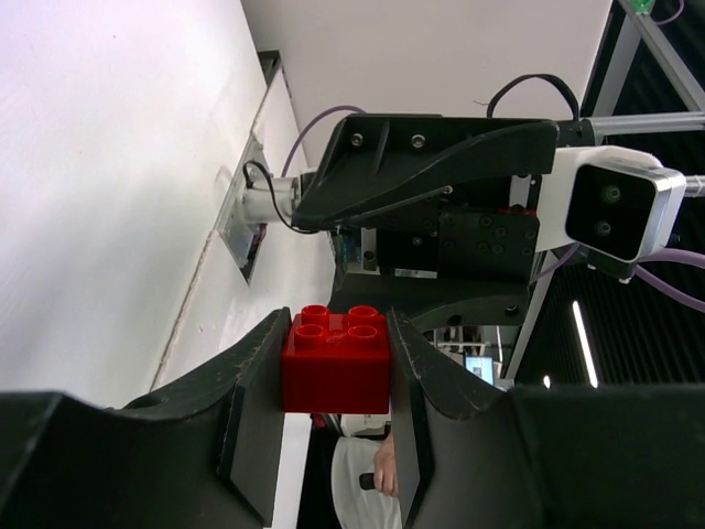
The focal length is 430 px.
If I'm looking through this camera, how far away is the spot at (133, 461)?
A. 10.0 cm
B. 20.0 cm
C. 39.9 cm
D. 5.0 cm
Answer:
D.
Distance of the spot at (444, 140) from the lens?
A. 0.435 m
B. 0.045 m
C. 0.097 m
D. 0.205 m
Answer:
D.
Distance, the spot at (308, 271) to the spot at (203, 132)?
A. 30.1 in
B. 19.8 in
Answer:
B.
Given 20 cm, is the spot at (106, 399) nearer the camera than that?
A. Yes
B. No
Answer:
B.
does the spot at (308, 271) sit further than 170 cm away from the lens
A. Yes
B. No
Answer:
B.
